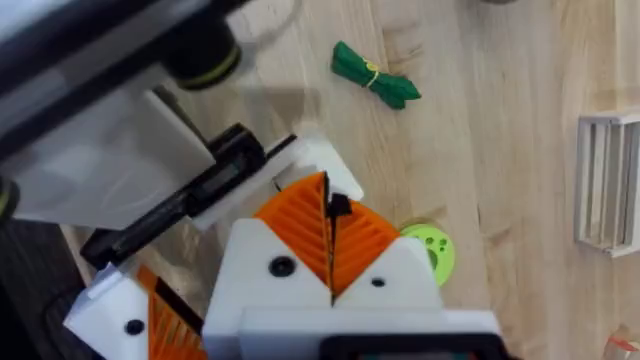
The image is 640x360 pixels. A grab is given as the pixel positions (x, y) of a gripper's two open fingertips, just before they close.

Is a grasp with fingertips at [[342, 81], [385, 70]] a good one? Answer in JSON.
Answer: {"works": false, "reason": "finger_hits_object"}

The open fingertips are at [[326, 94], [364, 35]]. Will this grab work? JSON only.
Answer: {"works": true}

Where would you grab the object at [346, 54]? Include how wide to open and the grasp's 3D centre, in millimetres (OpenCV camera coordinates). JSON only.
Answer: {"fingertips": [[360, 97], [379, 60]], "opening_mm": 44, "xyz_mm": [48, -101, 390]}

